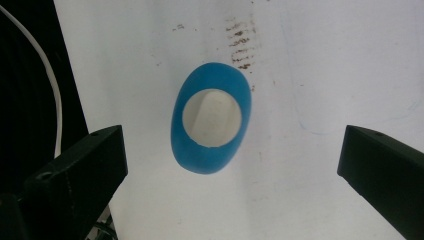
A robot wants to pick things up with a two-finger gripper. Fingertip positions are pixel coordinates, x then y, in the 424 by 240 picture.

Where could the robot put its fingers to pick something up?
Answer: [[157, 118], [256, 123]]

